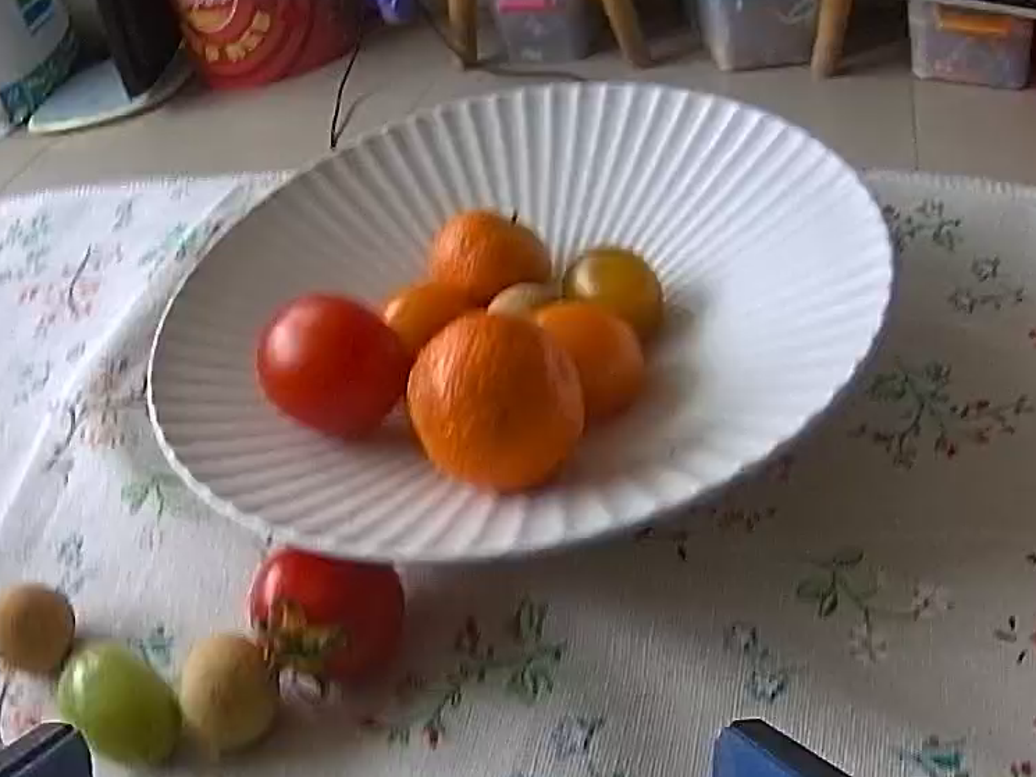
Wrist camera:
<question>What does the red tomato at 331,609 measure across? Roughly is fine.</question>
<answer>36 mm</answer>
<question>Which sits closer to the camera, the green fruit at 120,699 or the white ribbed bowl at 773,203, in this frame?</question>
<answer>the green fruit</answer>
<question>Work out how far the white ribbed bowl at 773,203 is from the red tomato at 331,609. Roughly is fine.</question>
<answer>176 mm</answer>
